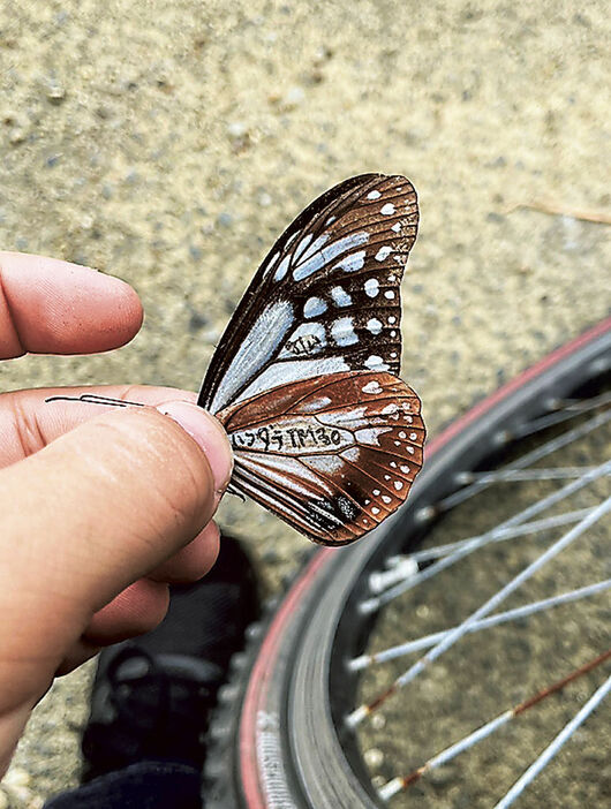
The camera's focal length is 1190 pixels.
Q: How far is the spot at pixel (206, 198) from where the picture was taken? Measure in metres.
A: 0.821 metres
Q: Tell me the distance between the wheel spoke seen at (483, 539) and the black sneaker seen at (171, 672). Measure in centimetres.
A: 22.5 centimetres
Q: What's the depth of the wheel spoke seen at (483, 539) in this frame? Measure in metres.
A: 0.803 metres
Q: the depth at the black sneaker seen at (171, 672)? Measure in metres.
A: 0.771 metres
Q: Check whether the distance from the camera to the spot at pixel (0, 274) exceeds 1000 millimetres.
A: No
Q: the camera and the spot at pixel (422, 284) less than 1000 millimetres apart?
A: Yes
